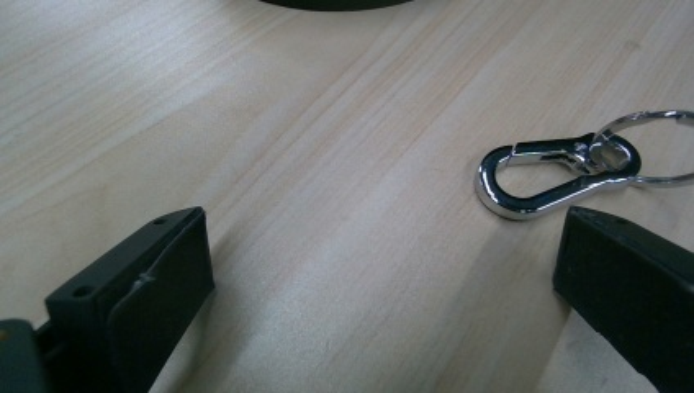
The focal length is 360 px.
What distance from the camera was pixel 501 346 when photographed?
0.090m

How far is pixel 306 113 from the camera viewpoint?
123 mm

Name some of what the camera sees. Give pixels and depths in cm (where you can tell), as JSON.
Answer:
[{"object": "clip", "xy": [545, 176], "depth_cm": 11.2}, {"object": "key ring", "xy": [655, 148]}]

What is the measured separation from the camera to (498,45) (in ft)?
0.455

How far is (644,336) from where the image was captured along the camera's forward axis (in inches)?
2.57

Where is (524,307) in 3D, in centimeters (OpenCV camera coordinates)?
(4.7, 2.9, 9.4)

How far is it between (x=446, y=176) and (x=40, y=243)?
121mm

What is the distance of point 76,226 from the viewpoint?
0.339ft

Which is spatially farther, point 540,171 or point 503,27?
point 503,27

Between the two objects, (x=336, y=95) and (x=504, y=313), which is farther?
(x=336, y=95)

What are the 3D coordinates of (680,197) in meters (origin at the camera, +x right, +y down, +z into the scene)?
(0.103, 0.000, 0.109)

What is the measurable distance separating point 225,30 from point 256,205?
80 millimetres

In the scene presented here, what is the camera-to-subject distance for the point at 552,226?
10.4cm

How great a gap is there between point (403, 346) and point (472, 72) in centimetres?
9.9

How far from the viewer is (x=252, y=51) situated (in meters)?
0.136

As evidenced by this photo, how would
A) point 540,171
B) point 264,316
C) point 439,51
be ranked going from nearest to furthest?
point 264,316
point 540,171
point 439,51

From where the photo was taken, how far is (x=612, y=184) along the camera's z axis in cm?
10.8
